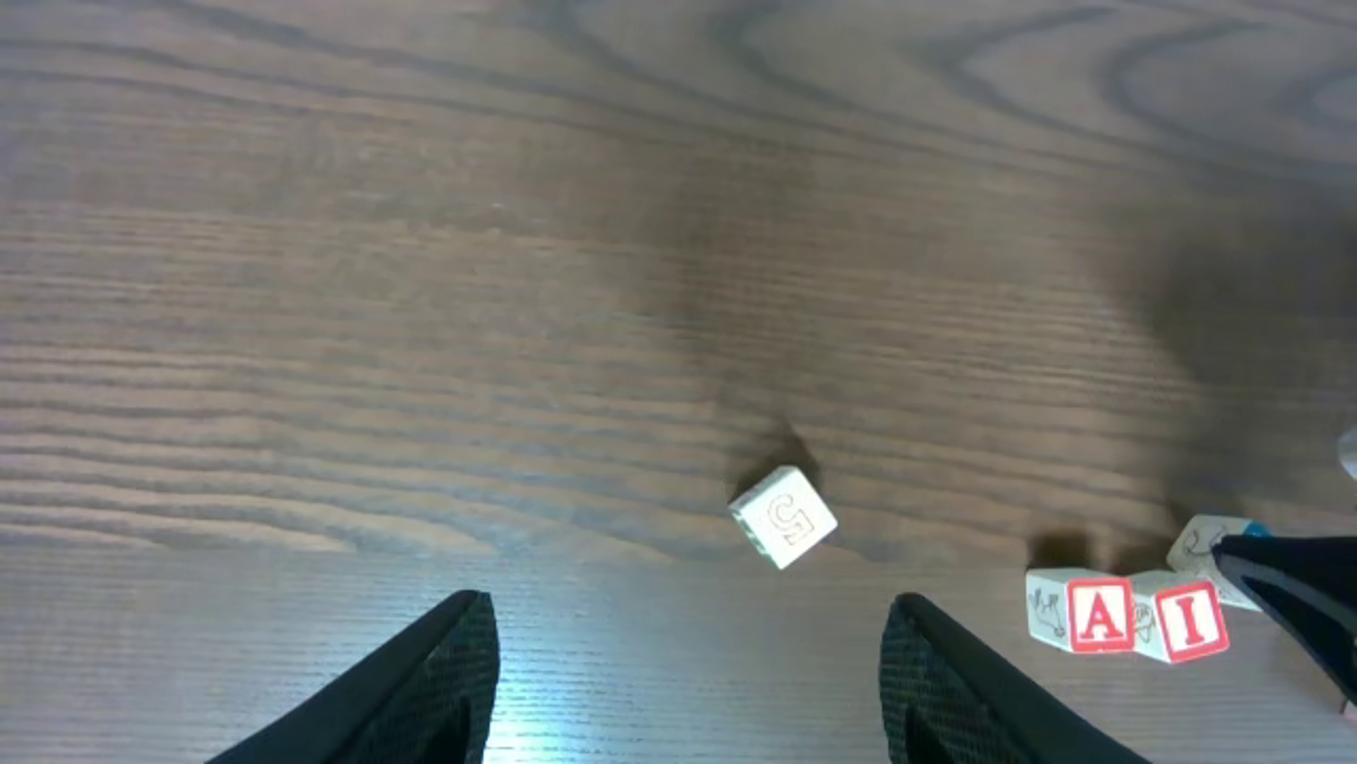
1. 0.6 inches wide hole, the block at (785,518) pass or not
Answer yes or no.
no
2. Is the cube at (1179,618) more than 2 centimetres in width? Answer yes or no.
yes
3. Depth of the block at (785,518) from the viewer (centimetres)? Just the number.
27.9
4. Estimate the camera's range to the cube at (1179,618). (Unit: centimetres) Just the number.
29.2
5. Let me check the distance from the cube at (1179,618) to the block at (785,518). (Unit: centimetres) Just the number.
17.8
